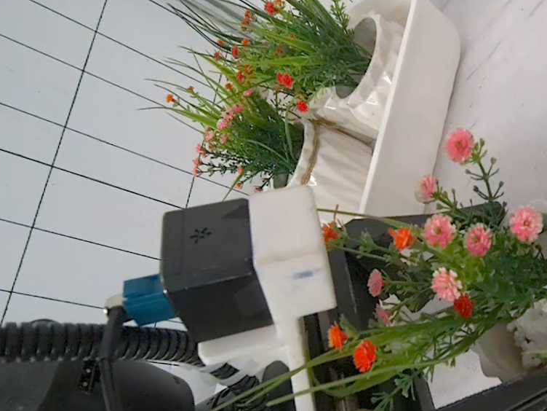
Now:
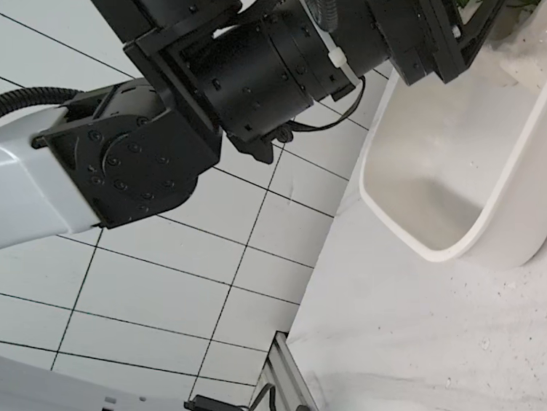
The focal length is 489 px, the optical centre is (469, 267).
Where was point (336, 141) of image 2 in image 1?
hidden
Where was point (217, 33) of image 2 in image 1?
moved
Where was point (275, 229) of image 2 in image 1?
hidden
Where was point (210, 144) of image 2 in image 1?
moved
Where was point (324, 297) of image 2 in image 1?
out of view
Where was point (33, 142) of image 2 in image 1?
moved
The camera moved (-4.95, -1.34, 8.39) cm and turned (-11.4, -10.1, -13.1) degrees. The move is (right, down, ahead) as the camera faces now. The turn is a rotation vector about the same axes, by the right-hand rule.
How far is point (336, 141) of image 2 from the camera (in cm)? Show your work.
Same point in image 1: hidden, so can't triangulate
Depth by eye ≈ 75.3 cm
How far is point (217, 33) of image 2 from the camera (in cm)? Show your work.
Same point in image 1: it moved, so can't triangulate
Depth by eye ≈ 28.5 cm
